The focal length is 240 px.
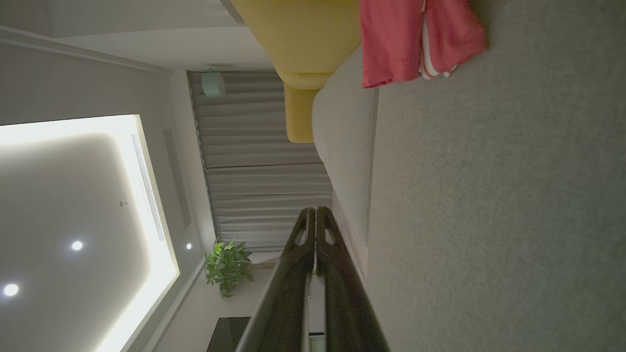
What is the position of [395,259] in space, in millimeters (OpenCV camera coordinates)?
(99, 77, 289)

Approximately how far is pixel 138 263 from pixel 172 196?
0.986 m

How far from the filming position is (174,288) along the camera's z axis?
9.790 feet

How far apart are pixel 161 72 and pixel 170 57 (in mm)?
831

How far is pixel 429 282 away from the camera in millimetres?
216

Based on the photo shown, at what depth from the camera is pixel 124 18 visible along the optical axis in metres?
1.421

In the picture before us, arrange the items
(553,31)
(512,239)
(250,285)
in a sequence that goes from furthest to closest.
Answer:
(250,285) > (512,239) > (553,31)

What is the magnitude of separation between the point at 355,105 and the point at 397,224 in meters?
0.428

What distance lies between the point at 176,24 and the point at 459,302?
1.953 meters

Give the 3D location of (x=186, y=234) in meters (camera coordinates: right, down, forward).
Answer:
(-1.784, 0.550, 3.371)

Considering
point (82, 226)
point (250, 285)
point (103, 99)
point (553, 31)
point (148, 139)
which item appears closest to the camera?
point (553, 31)

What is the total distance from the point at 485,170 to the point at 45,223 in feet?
7.695

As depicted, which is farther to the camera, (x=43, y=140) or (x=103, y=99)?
(x=103, y=99)

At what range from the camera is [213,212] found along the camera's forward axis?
151.07 inches

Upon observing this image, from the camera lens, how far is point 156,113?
111.73 inches

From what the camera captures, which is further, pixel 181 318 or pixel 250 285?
pixel 250 285

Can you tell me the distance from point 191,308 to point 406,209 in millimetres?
3410

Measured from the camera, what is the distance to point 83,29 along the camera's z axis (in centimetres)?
142.5

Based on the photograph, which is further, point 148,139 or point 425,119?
point 148,139

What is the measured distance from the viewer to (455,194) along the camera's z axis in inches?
7.08

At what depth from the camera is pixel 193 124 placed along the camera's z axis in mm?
3245

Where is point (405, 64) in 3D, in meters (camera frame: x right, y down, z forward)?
(0.071, -0.102, 0.186)

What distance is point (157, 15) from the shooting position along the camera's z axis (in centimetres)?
142.7
